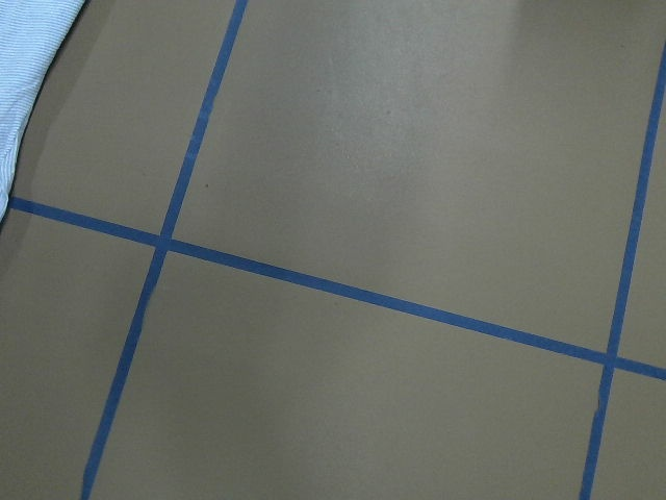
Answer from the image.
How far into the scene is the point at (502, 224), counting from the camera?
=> 42.9 centimetres.
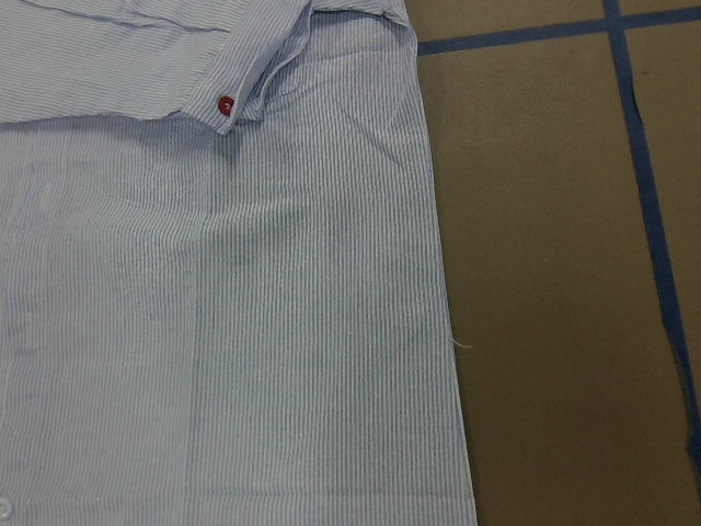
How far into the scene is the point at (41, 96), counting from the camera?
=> 36.5 centimetres.
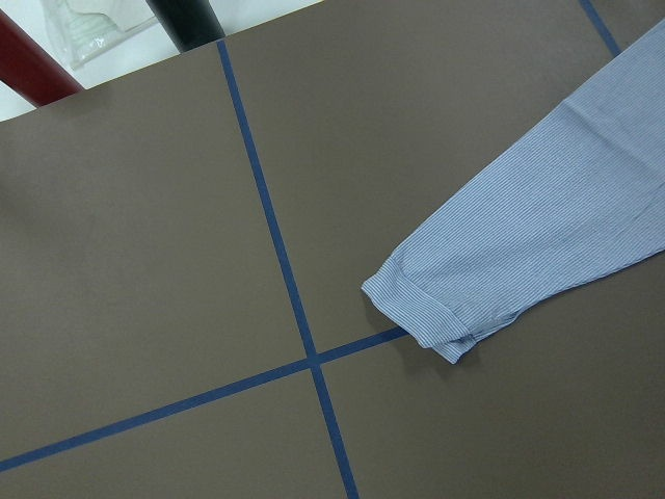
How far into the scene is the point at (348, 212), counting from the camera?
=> 49.9 centimetres.
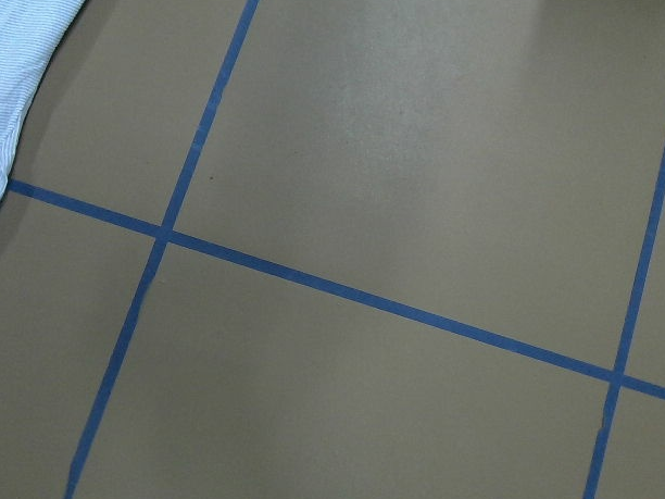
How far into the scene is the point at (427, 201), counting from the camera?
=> 43.3 centimetres.
